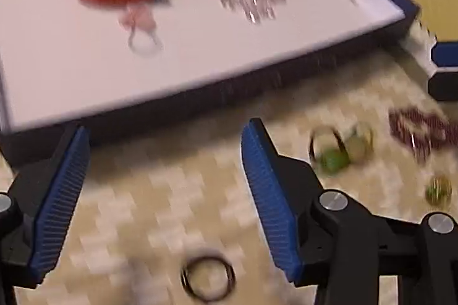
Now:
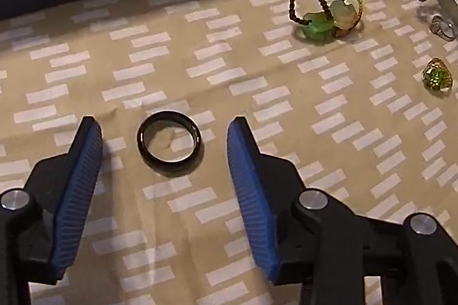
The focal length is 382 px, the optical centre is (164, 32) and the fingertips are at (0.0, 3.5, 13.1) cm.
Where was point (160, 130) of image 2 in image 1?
[200, 270]
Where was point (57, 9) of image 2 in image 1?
[99, 151]
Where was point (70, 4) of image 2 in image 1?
[111, 146]
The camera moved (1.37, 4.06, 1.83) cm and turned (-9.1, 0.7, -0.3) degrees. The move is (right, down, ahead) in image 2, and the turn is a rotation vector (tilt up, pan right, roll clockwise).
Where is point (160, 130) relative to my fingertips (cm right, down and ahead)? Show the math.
In image 1: (200, 270)
Lens distortion: too large to triangulate
Estimated depth ≈ 13.2 cm
Right of the camera = (x - centre x) · depth / focal length = (160 - 164) · 13.2 / 382 = -0.1 cm
Down from the camera = (y - centre y) · depth / focal length = (130 - 32) · 13.2 / 382 = 3.4 cm
From the fingertips = (right, down, depth) - fingertips = (-0.1, 3.4, 13.2) - (0.0, 3.5, 13.1) = (-0.1, -0.1, 0.1) cm
Would the fingertips close on that exact spot? yes
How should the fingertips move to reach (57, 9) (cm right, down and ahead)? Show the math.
In image 1: (99, 151)
Lens distortion: too large to triangulate
Estimated depth ≈ 16.6 cm
Right of the camera ≈ -4.8 cm
Down from the camera ≈ -1.0 cm
From the fingertips = (right, down, depth) - fingertips = (-4.8, -1.0, 16.6) - (0.0, 3.5, 13.1) = (-4.8, -4.5, 3.5) cm
Would the fingertips close on that exact spot? no
